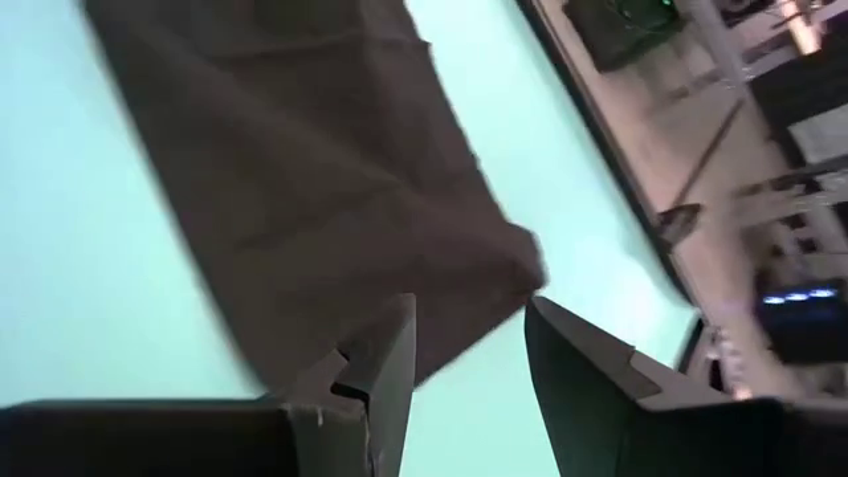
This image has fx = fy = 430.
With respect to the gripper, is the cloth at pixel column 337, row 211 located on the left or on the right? left
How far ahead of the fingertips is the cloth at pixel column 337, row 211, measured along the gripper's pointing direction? 160 mm
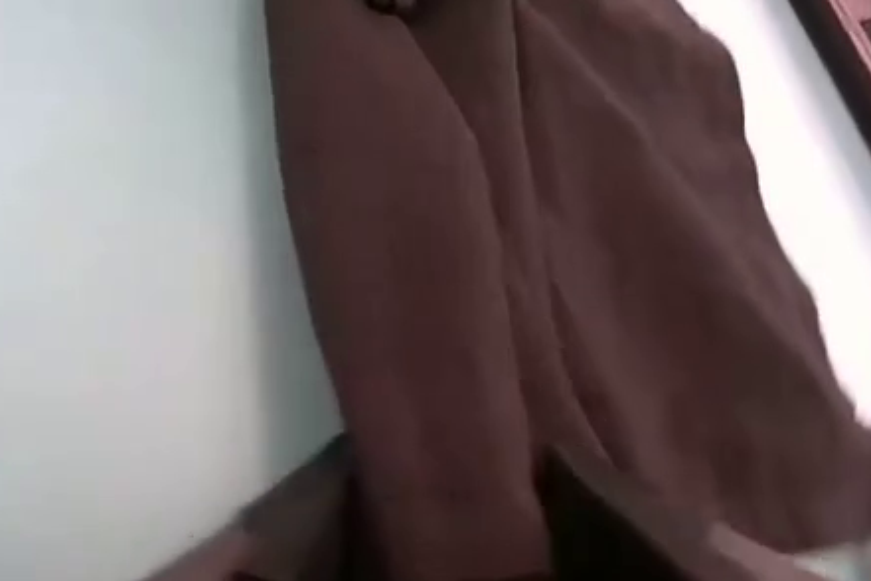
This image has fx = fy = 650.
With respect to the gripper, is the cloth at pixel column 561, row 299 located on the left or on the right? right
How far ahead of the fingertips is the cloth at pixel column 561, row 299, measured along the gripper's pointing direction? 31 mm
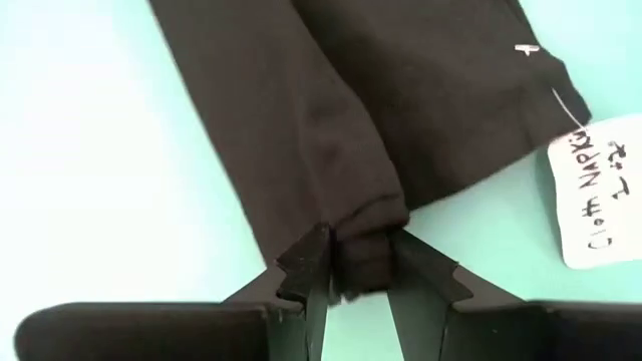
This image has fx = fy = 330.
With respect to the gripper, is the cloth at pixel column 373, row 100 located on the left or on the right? right
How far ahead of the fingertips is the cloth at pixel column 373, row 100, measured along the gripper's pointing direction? 50 mm
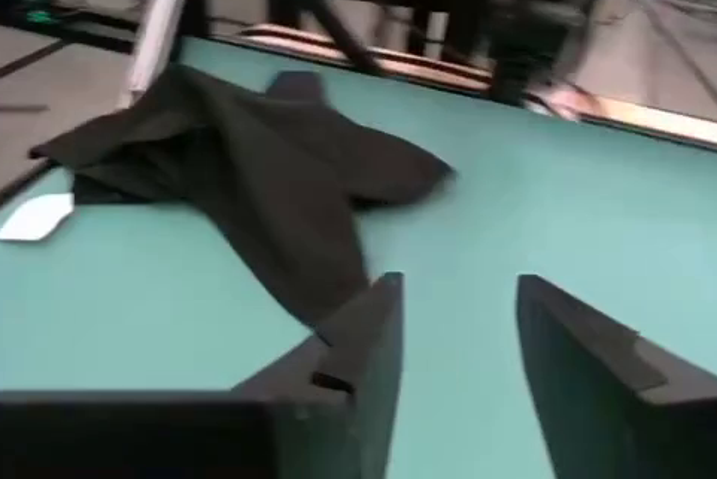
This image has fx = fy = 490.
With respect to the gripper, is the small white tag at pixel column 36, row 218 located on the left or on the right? left
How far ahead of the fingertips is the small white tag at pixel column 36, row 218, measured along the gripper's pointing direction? 243 mm
